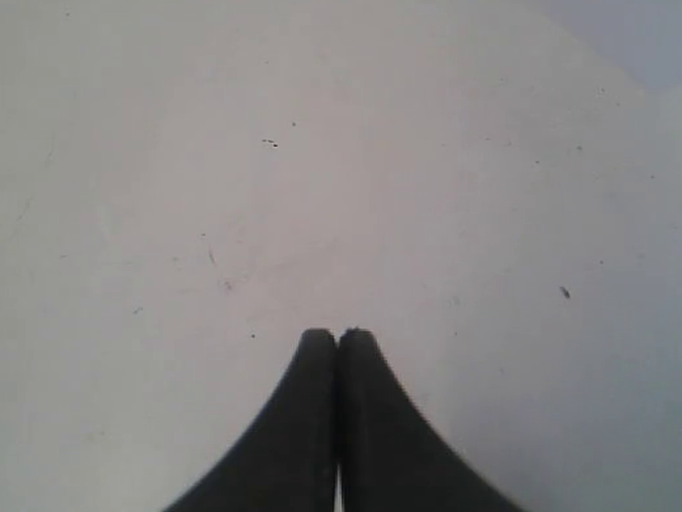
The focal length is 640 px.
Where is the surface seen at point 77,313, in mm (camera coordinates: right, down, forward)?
(-99, 21, 244)

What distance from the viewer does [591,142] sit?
0.288 meters

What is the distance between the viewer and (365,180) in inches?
10.97

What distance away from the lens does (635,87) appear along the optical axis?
1.013 ft

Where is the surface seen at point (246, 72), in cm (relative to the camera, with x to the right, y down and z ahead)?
(-4.9, -9.5, 32.6)

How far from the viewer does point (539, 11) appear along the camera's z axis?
349 millimetres

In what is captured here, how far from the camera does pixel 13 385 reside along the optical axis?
0.752ft

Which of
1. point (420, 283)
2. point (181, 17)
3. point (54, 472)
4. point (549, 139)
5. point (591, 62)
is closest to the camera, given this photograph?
point (54, 472)

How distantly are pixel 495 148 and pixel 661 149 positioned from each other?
0.071 meters

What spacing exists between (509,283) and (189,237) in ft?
0.420

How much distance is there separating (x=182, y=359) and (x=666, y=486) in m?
0.161

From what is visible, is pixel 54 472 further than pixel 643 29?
No

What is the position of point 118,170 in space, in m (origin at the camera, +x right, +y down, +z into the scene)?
(-0.100, -0.038, 0.287)

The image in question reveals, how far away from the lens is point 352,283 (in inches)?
9.76

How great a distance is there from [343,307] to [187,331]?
2.28 inches

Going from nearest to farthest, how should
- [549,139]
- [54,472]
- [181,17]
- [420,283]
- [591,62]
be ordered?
[54,472] < [420,283] < [549,139] < [591,62] < [181,17]

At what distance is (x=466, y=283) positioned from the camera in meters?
0.247

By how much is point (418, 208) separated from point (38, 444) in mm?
163

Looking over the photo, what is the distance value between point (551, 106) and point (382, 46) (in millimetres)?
93

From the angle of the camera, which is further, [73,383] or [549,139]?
[549,139]

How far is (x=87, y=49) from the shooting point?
34.2cm

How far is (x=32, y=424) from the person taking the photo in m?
0.222

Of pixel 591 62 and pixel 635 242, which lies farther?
pixel 591 62
